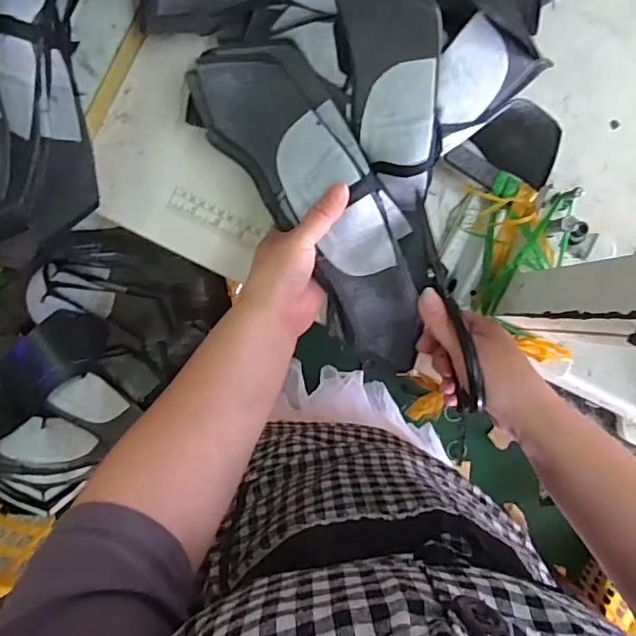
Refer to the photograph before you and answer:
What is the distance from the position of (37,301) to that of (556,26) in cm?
73.3

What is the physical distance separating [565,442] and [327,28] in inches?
14.53

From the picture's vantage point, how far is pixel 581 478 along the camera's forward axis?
36.1 centimetres

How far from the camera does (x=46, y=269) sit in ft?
2.566

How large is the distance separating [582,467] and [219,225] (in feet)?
1.226

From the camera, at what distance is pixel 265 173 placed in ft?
1.519

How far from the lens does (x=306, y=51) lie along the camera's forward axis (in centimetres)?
45.6

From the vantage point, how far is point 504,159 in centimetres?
52.6

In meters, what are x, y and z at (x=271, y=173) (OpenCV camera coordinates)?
(-0.040, -0.123, 0.461)

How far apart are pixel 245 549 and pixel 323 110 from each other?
361 mm

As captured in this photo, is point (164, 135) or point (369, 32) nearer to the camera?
point (369, 32)

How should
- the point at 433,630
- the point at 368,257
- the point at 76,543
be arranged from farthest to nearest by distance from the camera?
the point at 368,257
the point at 76,543
the point at 433,630

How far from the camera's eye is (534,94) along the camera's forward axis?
564 millimetres

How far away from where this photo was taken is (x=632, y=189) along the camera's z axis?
0.559 m

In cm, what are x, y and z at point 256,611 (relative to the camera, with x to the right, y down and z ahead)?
(-2.8, 13.1, 24.2)

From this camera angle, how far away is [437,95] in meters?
0.430

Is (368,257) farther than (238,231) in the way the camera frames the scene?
No

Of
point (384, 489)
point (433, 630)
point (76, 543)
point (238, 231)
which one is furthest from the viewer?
point (238, 231)

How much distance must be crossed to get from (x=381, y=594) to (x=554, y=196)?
1.230 ft

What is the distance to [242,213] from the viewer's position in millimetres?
533

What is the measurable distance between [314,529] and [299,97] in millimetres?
346

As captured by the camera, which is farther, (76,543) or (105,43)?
(105,43)

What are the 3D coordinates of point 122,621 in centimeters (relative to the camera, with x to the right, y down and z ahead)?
(-10.4, 16.1, 28.7)
